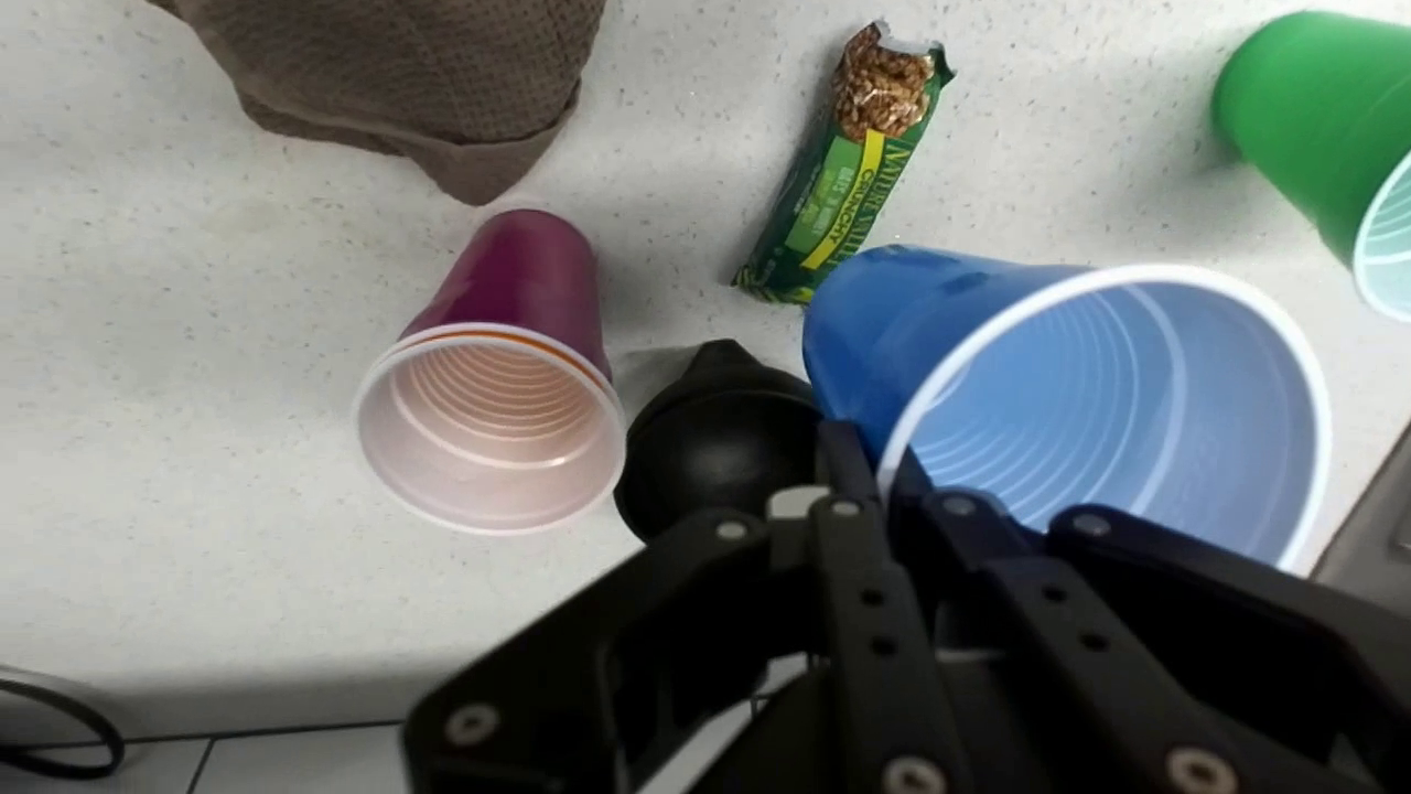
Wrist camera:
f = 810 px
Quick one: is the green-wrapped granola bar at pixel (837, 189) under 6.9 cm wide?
yes
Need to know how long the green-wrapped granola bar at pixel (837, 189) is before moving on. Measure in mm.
120 mm
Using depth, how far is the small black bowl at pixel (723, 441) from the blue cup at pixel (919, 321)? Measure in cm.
26.1 cm
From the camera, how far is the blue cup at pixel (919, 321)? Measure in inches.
6.3 in
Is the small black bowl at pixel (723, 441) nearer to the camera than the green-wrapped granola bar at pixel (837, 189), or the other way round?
the green-wrapped granola bar
